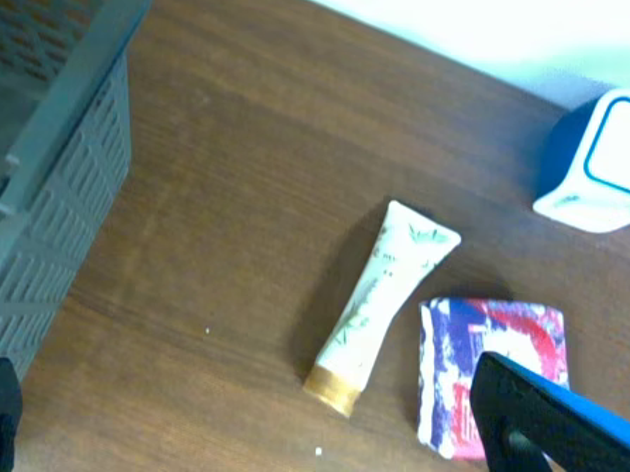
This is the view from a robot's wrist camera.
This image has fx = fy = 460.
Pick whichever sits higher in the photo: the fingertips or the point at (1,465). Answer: The fingertips are higher in the photo.
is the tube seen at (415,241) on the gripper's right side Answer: Yes
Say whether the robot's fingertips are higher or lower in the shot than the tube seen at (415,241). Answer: In the shot, the robot's fingertips appear lower than the tube seen at (415,241).
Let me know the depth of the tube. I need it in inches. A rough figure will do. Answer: That's 18 in.
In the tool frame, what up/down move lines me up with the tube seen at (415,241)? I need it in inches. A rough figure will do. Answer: It's 6 in down.
